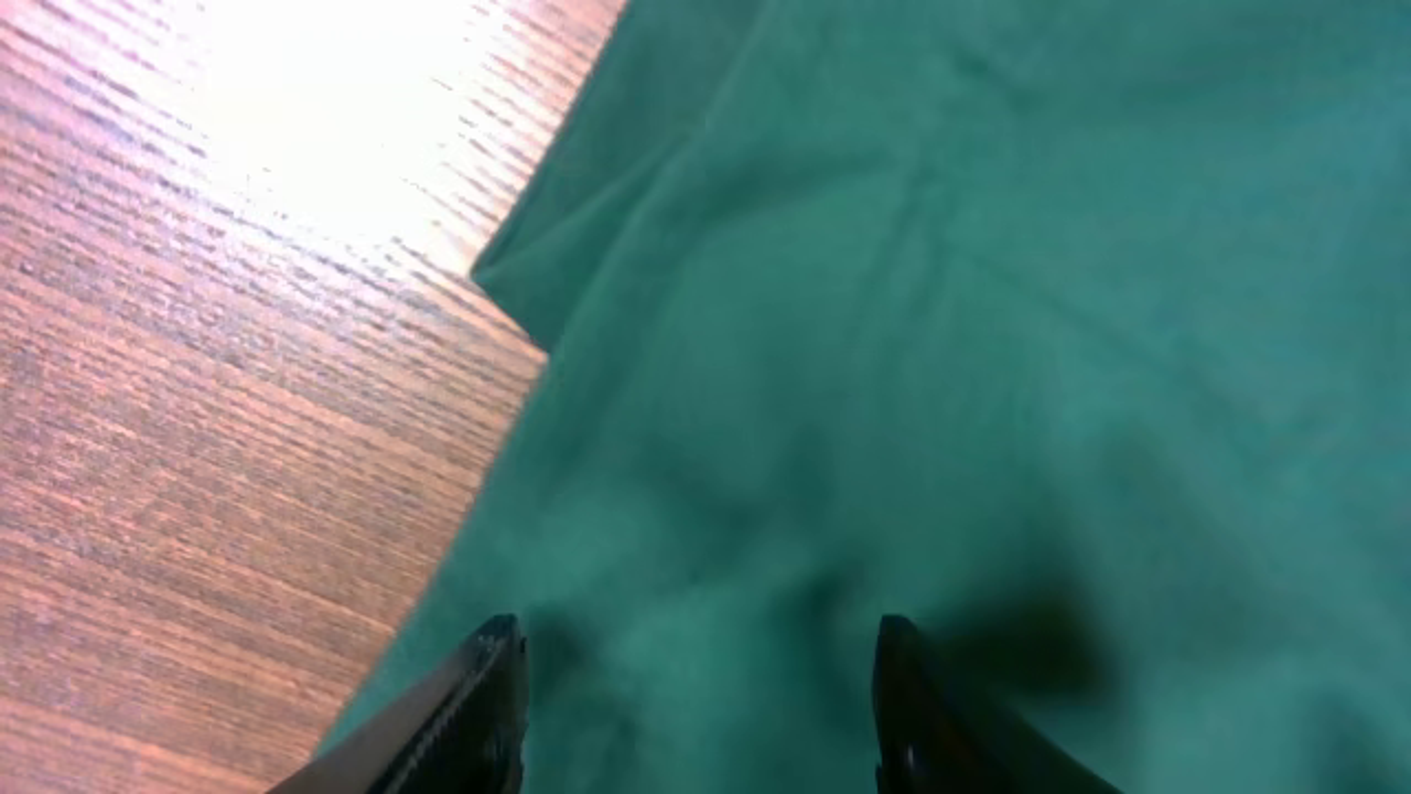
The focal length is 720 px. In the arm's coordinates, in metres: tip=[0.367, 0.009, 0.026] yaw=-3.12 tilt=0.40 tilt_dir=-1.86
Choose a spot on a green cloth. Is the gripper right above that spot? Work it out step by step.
Green cloth: pixel (949, 261)
Spot straight below the gripper: (675, 566)
Error right in the picture ≈ 0.050 m
Error up in the picture ≈ 0.057 m
Picture right, in the arm's axes = (cos(yaw), sin(yaw)) = (cos(-3.12), sin(-3.12)) = (-1.000, -0.022)
Picture up, in the arm's axes = (-sin(yaw), cos(yaw)) = (0.022, -1.000)
Move = error right * picture right + error up * picture up = 0.050 * (-1.000, -0.022) + 0.057 * (0.022, -1.000) = (-0.049, -0.058) m
New position = tip + move = (0.367, 0.009) + (-0.049, -0.058) = (0.318, -0.049) m
Length of the move = sqrt((-0.049)^2 + (-0.058)^2) = 0.076 m
Lined up (within 0.02 m)? 0.076 >= 0.02, so no
